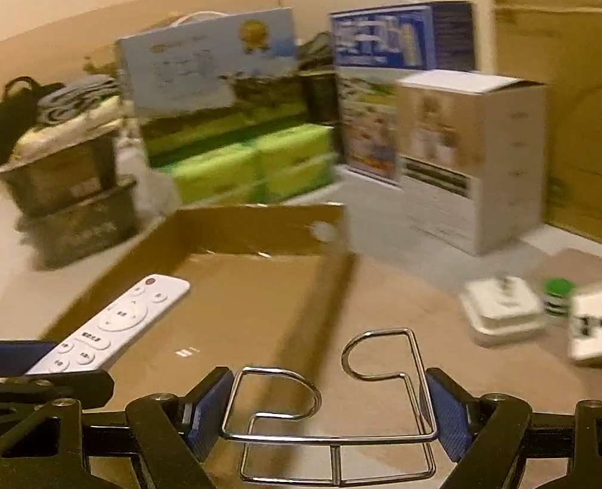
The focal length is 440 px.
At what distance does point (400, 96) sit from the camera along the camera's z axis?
481 millimetres

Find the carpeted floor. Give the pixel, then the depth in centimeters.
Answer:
(508, 382), 29.8 centimeters

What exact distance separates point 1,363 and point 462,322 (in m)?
0.349

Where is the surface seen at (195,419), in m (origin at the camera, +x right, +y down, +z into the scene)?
(-0.026, 0.041, 0.099)

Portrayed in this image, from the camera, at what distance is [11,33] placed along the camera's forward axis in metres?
1.285

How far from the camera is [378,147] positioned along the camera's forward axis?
67.2 cm

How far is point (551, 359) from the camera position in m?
0.308

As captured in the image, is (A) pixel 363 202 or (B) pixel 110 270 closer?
(B) pixel 110 270

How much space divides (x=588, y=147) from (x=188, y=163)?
0.521 meters

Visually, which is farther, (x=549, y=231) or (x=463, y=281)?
(x=549, y=231)

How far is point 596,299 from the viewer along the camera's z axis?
13.08 inches

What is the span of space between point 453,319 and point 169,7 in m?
1.684

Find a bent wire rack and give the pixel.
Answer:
(336, 440)

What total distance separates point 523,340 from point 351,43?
50.1 centimetres

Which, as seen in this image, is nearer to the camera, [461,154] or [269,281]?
[461,154]

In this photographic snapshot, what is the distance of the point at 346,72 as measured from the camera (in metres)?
0.667

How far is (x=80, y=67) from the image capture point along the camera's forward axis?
4.635 feet

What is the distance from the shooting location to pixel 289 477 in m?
0.249

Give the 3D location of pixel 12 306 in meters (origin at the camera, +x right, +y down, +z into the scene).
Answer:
(-0.403, 0.079, 0.522)
